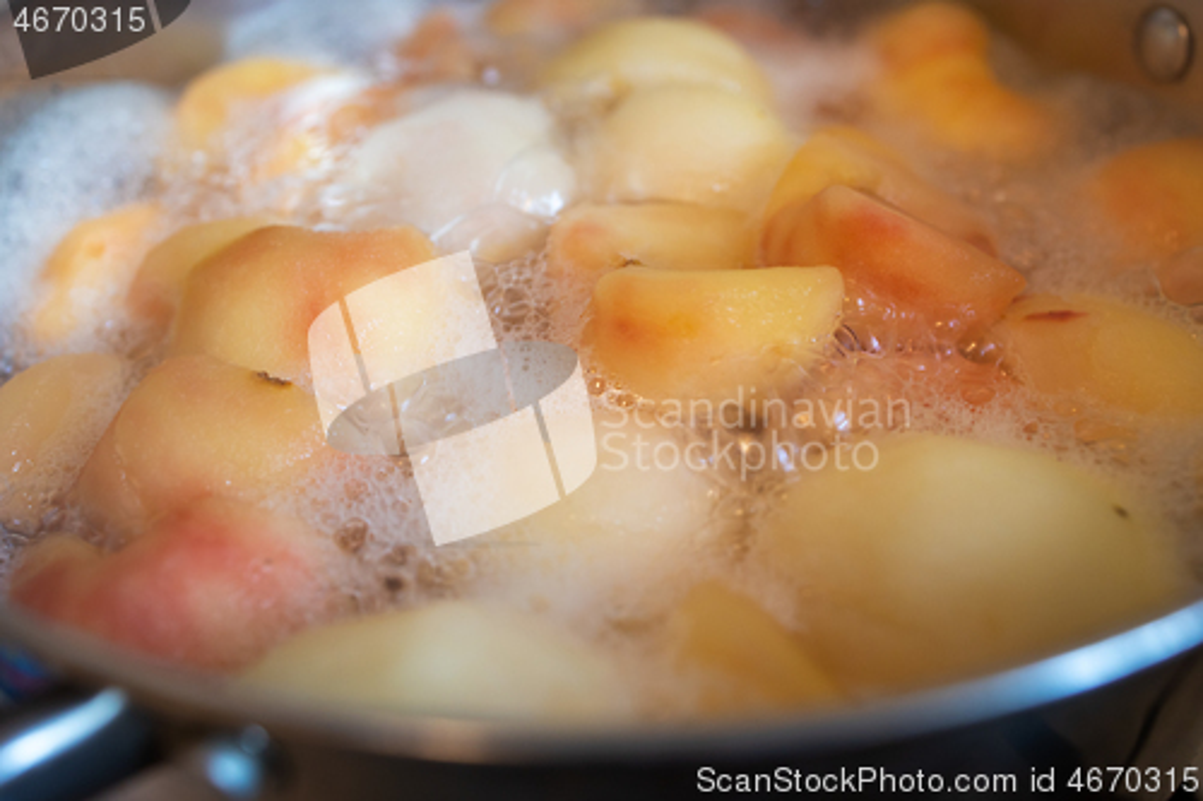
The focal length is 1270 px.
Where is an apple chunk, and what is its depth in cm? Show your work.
Pixel: (961, 561)
Edges: (759, 556), (1172, 556)
Size in pixels = 1172 - 759 = 413 px
True size ≈ 6.0 cm
Depth = focal length × true size / size in pixels = 1270 × 6.0 / 413 = 18.5 cm
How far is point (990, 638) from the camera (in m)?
0.176
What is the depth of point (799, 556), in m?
0.196
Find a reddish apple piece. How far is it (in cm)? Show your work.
Pixel: (188, 585)
Edges: (10, 595), (335, 580)
Size in pixels = √((335 - 10)² + (595 - 580)²) = 325 px
True size ≈ 4.8 cm
Depth = focal length × true size / size in pixels = 1270 × 4.8 / 325 = 18.8 cm
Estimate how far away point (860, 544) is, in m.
0.190
